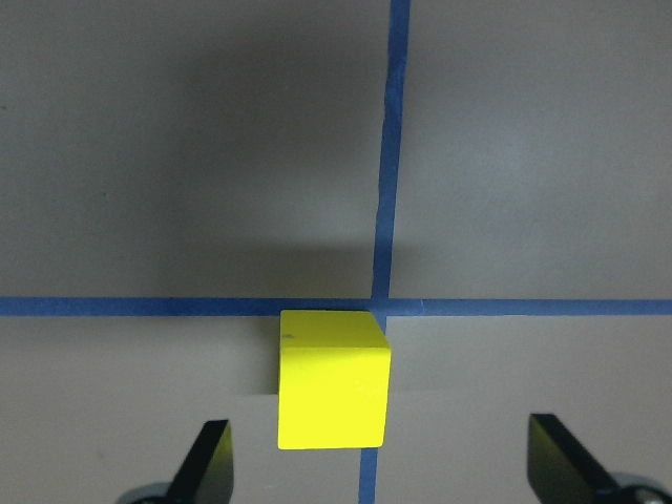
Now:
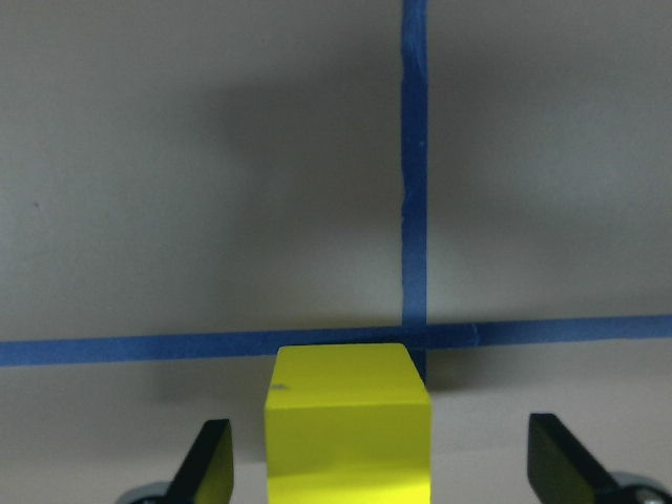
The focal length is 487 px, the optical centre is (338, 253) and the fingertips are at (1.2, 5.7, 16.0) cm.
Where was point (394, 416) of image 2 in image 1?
[368, 358]
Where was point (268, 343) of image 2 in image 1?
[272, 307]
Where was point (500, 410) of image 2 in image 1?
[436, 361]
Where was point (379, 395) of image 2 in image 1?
[358, 344]
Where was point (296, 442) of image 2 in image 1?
[301, 374]
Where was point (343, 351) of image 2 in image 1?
[329, 314]
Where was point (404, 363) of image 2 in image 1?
[374, 325]
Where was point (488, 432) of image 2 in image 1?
[427, 377]
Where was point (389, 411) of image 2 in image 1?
[365, 355]
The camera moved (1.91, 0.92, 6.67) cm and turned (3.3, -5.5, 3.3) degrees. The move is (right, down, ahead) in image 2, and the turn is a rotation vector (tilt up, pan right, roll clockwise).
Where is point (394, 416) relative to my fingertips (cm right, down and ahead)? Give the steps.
Same point in image 1: (368, 358)
Lens distortion: small
Corrected for the turn = (368, 358) rotated by (-3.3, 5.5, -3.3) degrees = (423, 386)
Parallax in y = 386 − 416 = -30 px
Pixels from centre = 386 − 253 = 133 px
Depth = (focal length × move down − pixels from centre × move ahead) / parallax = (487 × 0.92 − 133 × 6.67) / (-30) = (448.04 − 887.11) / (-30) = -439.07 / (-30) = 14.6 cm
Right of the camera = (x − centre x) × depth / focal length = (394 − 338) × 14.6 / 487 = 1.7 cm
Down from the camera = (y − centre y) × depth / focal length = (416 − 253) × 14.6 / 487 = 4.9 cm
From the fingertips = (right, down, depth) − fingertips = (1.7, 4.9, 14.6) − (1.2, 5.7, 16.0) = (0.5, -0.8, -1.4) cm
If I closed now, would that point be between the fingertips? maybe
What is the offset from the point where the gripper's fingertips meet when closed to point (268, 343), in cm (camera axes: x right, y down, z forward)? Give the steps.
Same point in image 1: (272, 307)
Lens distortion: small
Corrected for the turn = (272, 307) rotated by (-3.3, 5.5, -3.3) degrees = (323, 337)
Parallax in x = 323 − 268 = 55 px
Pixels from centre = 323 − 338 = -15 px
Depth = (focal length × move right − pixels from centre × move ahead) / parallax = (487 × 1.91 − (-15) × 6.67) / 55 = (930.17 − (-100.05)) / 55 = 1030.22 / 55 = 18.7 cm
Right of the camera = (x − centre x) × depth / focal length = (268 − 338) × 18.7 / 487 = -2.7 cm
Down from the camera = (y − centre y) × depth / focal length = (343 − 253) × 18.7 / 487 = 3.5 cm
From the fingertips = (right, down, depth) − fingertips = (-2.7, 3.5, 18.7) − (1.2, 5.7, 16.0) = (-3.9, -2.2, 2.7) cm
If I closed now, would that point be between the fingertips? no
